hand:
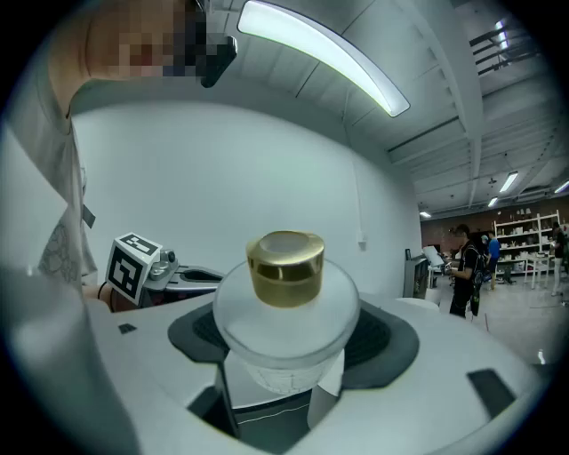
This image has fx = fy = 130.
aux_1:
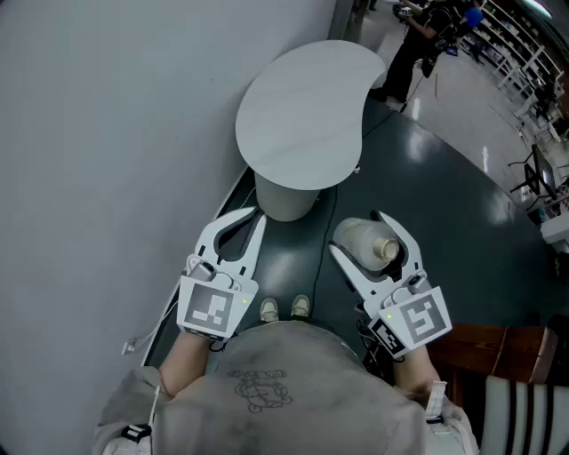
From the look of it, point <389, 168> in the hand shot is 148.4 cm from the camera.
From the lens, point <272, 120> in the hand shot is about 83.7 cm away.
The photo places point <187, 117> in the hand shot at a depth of 59.3 cm.
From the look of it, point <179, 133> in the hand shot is 57.4 cm from the camera.
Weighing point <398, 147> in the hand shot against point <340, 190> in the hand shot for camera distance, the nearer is point <340, 190> in the hand shot.
